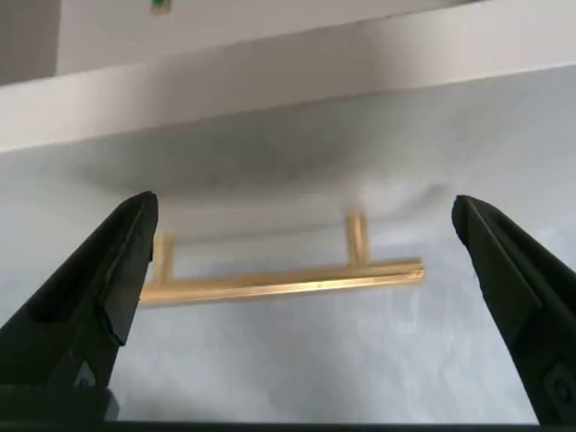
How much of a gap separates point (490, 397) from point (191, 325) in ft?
0.633

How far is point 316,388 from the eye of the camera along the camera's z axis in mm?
250

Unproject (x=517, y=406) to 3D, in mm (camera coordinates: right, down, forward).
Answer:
(138, 115, 238)

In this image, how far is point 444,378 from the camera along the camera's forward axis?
0.247 meters

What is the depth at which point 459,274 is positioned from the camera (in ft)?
0.825

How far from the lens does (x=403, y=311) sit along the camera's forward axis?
0.253 metres

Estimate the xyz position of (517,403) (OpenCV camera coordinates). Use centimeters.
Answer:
(13.8, 11.3, 23.8)

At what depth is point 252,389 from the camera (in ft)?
0.834

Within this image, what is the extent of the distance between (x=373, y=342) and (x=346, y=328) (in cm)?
1.9

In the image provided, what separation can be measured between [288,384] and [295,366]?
1.2 centimetres

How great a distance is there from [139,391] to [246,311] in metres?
0.091

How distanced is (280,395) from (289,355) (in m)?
0.025

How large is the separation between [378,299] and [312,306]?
4.3 cm

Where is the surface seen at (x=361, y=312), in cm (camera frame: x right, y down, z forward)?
(4.8, 6.2, 25.5)

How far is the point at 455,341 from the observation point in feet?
0.821

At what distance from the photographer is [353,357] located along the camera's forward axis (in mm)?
252

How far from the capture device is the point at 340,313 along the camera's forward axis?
0.256 meters

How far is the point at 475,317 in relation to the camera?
0.811ft
